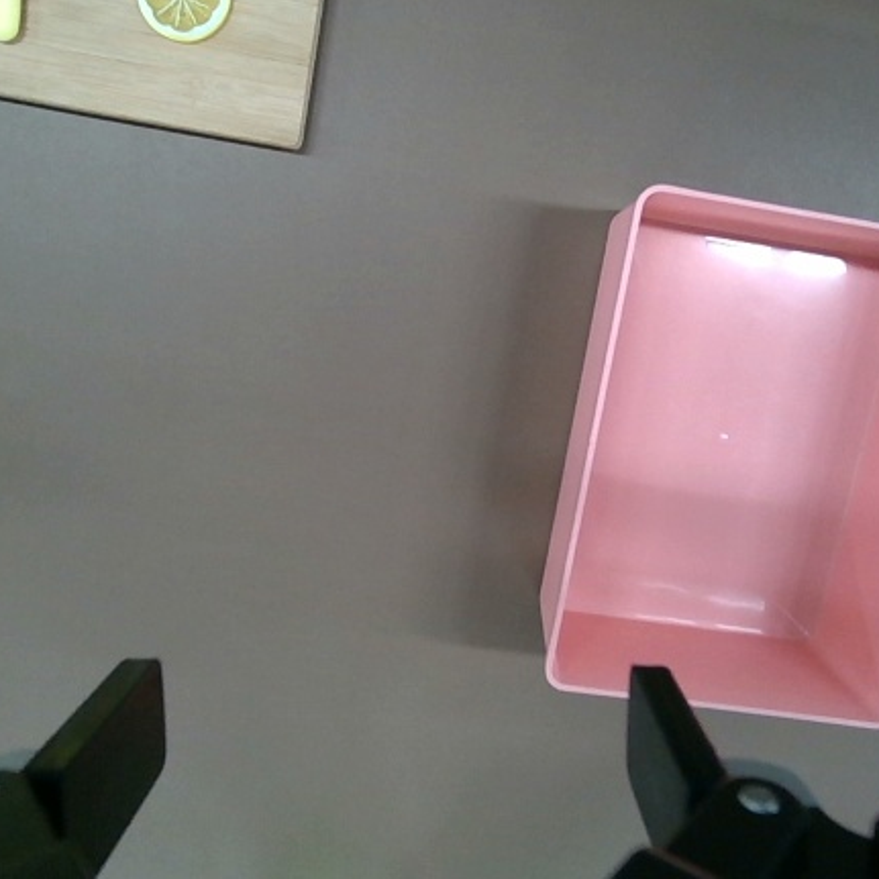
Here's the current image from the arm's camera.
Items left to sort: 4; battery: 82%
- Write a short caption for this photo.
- An empty pink container and a wooden board sit on a grey surface beneath a gripper.
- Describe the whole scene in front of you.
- You are looking down at a plain grey surface with an empty pink rectangular container on the right. In the top left corner is part of a wooden board with a lemon slice and the edge of another yellow item on it. Your two dark gripper fingers show at the bottom of the view.
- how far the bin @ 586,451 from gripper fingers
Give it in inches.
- 13.7 inches away.
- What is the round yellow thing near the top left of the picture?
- A lemon slice
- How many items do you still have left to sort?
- I have 4 items left to sort.
